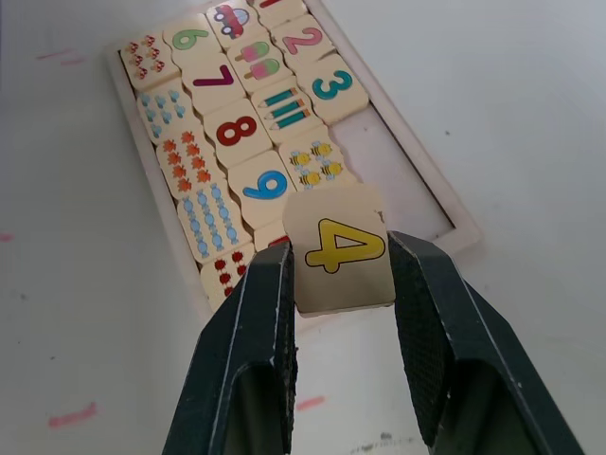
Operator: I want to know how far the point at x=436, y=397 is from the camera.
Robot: 6.6 cm
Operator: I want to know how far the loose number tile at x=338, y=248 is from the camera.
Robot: 9.6 cm
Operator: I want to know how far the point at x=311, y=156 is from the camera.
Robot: 18.0 cm
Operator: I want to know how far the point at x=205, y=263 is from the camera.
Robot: 16.9 cm
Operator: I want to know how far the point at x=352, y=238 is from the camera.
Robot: 9.7 cm
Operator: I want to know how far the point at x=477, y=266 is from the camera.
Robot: 15.9 cm
